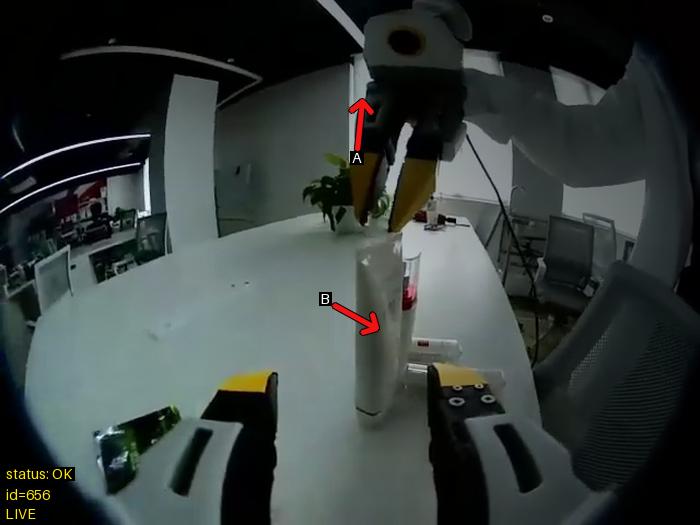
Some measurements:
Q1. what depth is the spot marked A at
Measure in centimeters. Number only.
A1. 225.3

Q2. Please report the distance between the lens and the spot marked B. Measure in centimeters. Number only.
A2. 13.9

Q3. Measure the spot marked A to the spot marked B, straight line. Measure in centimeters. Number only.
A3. 287.9

